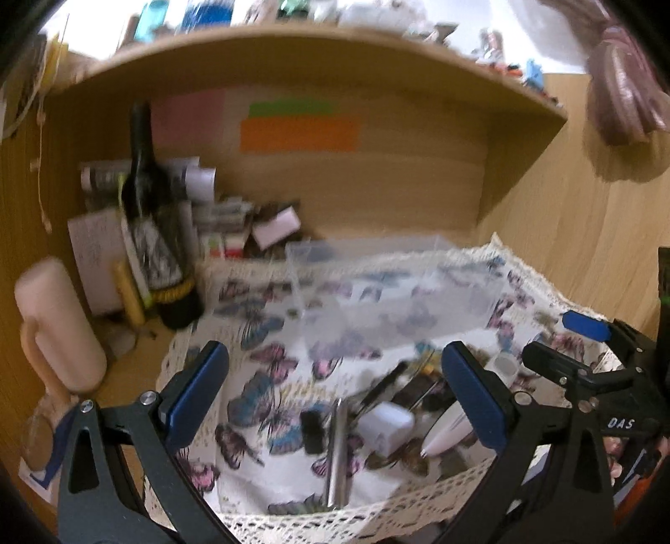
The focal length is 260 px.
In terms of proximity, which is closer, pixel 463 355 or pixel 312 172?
pixel 463 355

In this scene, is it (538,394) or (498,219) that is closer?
(538,394)

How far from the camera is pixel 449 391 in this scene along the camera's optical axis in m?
0.220

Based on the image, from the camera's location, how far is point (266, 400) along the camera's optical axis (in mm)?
214

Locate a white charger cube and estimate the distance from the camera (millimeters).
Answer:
(387,427), 164 millimeters

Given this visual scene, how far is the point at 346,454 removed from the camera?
16.8 centimetres

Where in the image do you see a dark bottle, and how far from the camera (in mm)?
(155,226), 229 mm

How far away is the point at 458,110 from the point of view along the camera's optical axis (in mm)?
413

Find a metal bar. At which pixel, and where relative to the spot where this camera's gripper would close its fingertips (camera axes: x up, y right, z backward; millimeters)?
(337, 452), offset (-108, 2, -36)

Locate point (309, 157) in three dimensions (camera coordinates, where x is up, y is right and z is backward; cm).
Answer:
(19.6, -4.6, -41.4)

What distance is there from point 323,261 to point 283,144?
0.694ft

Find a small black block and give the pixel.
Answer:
(312,431)

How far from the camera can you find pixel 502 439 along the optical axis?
0.052 m

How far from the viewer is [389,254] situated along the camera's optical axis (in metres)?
0.427

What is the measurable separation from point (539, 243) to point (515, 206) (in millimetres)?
96

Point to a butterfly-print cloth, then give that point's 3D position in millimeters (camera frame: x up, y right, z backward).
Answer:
(268, 377), at (-107, -68, -238)

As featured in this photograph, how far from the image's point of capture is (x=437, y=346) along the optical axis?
0.936 feet

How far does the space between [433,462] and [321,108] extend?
0.497m

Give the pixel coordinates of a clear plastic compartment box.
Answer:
[394, 289]

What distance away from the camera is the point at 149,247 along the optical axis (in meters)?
0.233

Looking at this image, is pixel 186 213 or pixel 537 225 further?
pixel 537 225

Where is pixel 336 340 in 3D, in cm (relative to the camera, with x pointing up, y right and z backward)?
(-7.0, 0.0, -25.1)

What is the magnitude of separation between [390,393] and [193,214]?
32.1cm
